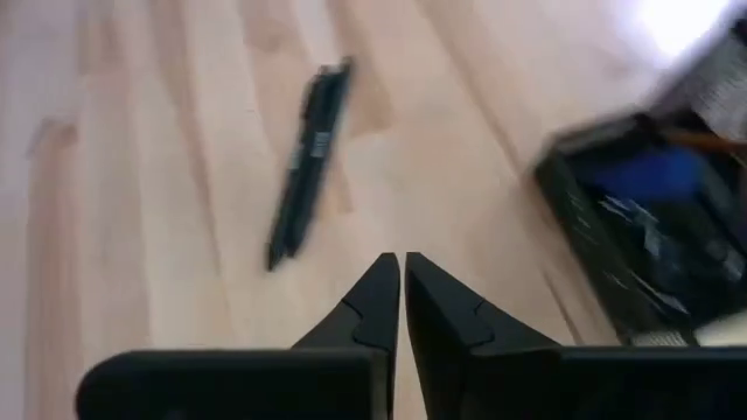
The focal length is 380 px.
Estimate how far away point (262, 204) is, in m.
0.24
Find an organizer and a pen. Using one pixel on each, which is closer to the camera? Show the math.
Organizer: at (654, 233), depth ≈ 18.5 cm
Pen: at (306, 163), depth ≈ 23.9 cm
Compare the depths: 18.5 < 23.9
Answer: organizer
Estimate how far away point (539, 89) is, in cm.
24.8
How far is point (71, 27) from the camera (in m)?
0.32
